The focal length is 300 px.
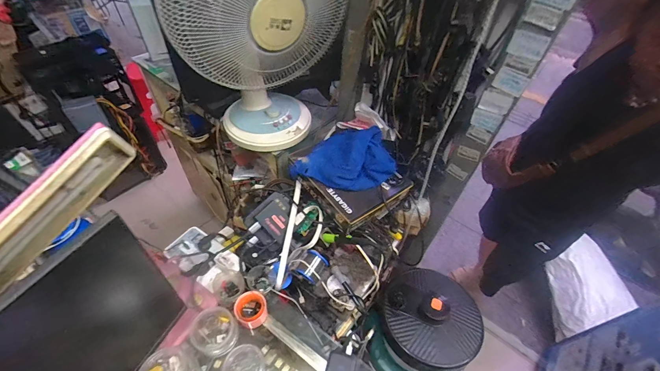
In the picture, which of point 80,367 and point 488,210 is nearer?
point 80,367

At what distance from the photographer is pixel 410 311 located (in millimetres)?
777

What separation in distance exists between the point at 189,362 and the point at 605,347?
54.02 inches

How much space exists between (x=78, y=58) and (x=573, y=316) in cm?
297.1

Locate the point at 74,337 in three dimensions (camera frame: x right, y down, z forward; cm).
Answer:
(-49.1, 29.1, 56.6)

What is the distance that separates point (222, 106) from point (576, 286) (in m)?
1.947

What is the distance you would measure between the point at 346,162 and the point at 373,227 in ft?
0.692

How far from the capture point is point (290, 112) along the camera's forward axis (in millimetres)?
944

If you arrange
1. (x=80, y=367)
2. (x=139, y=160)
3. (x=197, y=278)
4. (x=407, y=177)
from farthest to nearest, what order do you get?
1. (x=139, y=160)
2. (x=407, y=177)
3. (x=197, y=278)
4. (x=80, y=367)

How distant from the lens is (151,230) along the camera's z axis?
5.364 ft

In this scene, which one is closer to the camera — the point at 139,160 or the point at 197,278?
the point at 197,278

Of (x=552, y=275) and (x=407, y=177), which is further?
(x=552, y=275)

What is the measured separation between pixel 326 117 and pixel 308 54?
24.2cm

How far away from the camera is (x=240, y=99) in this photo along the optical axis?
0.972m

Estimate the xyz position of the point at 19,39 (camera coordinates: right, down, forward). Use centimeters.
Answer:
(-158.8, -74.4, 150.9)

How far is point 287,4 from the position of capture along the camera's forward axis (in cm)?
61.3

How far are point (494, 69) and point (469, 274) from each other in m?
1.497

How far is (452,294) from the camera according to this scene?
2.668ft

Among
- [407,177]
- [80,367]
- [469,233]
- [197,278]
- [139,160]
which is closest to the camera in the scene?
[80,367]

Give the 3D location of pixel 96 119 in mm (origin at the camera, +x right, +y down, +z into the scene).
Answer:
(-1389, -394, 1754)

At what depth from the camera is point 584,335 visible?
123.6 centimetres

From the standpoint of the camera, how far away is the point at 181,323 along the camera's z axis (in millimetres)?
625

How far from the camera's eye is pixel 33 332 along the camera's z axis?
1.758ft
